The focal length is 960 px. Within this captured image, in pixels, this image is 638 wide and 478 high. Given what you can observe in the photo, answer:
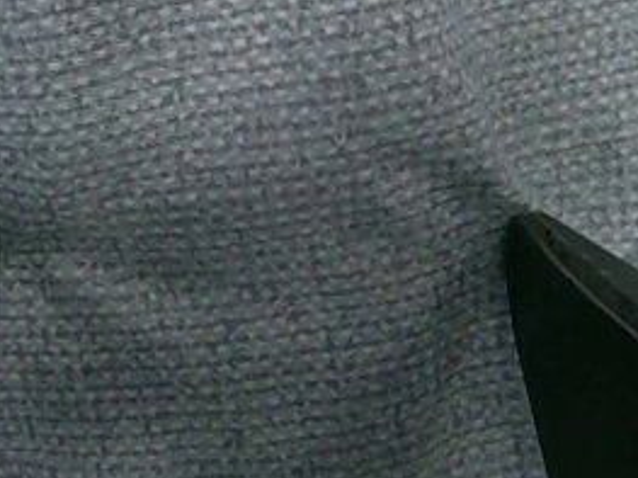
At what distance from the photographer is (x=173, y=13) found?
0.435ft

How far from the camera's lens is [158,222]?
0.473 feet

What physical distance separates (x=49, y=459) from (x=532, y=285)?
3.22 inches

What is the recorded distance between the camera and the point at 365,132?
143 millimetres

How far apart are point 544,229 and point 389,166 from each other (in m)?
0.03

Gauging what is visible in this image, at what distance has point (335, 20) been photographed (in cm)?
13.5

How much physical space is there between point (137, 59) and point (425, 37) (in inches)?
1.67

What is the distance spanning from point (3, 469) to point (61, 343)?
0.02 metres

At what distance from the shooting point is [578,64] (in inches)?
6.22

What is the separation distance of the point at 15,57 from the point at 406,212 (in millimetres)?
64

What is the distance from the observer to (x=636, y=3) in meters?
0.16

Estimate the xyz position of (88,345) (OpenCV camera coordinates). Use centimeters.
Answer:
(-3.6, 1.6, 15.2)

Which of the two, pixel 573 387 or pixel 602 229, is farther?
pixel 602 229

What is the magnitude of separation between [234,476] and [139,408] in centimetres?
2.0

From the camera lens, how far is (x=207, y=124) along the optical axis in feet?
0.45

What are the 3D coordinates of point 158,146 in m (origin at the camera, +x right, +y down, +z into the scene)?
(-0.023, -0.014, 0.138)

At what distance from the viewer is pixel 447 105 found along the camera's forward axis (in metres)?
0.14

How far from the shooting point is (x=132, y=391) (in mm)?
155

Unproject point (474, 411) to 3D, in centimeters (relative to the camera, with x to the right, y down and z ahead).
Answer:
(2.7, 2.9, 17.1)
